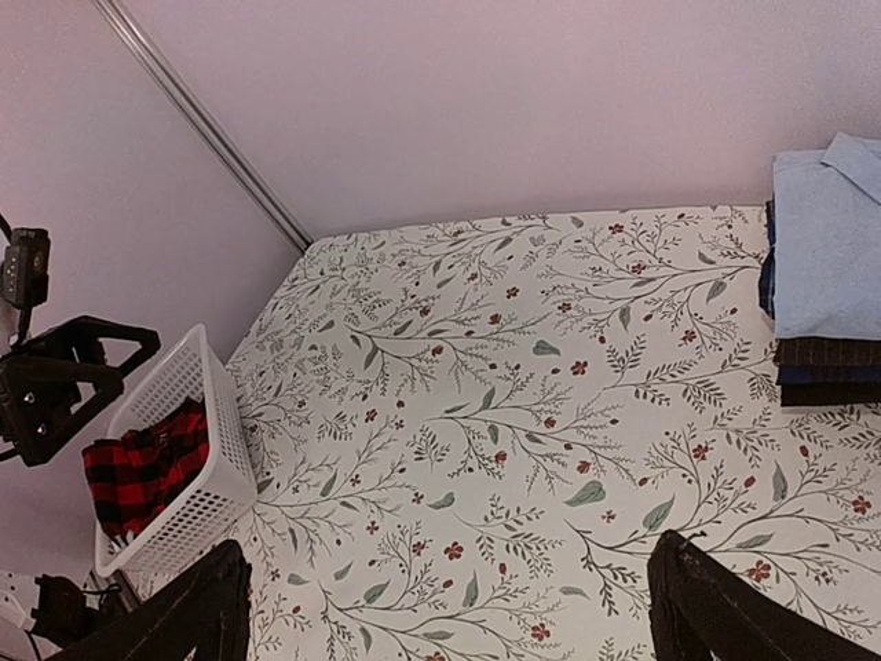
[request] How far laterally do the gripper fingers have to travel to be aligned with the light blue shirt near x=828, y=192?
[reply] 11.9 inches to the right.
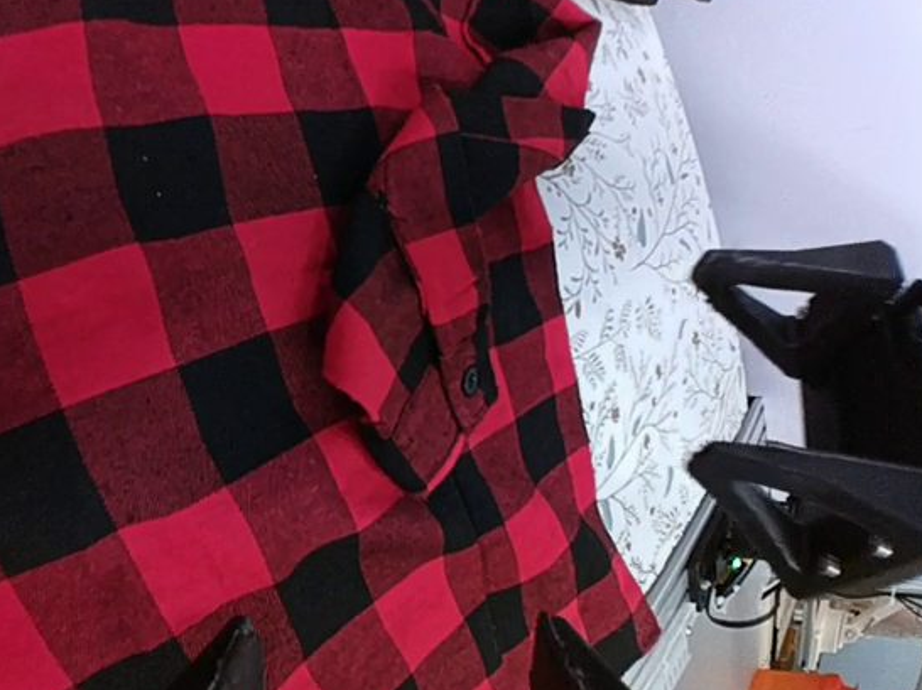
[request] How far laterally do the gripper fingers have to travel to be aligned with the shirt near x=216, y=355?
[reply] 2.3 inches to the left.
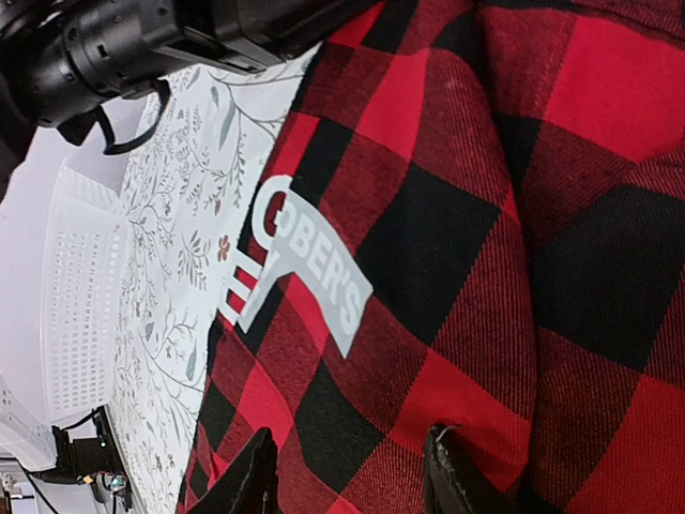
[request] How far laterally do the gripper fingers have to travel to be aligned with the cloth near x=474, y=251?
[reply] 1.1 inches to the right.
